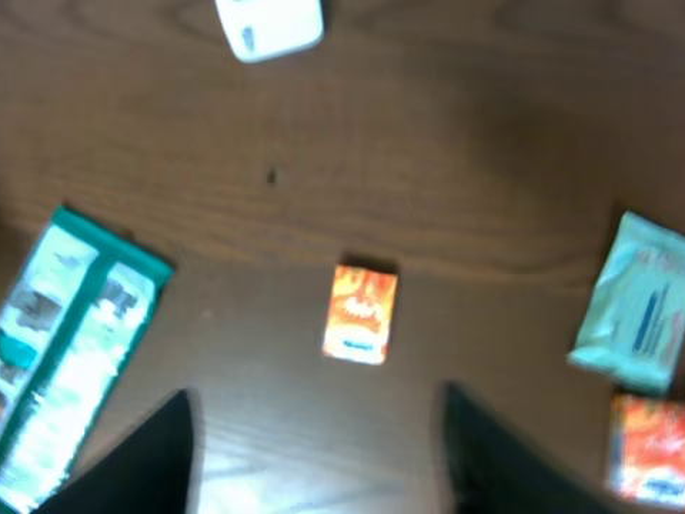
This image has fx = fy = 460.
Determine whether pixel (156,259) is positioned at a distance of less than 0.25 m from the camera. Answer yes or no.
No.
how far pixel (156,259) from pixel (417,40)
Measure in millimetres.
The distance is about 326 mm.
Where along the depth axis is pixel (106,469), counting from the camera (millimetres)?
Close to 61 mm.
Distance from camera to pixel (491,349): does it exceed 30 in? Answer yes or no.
No.
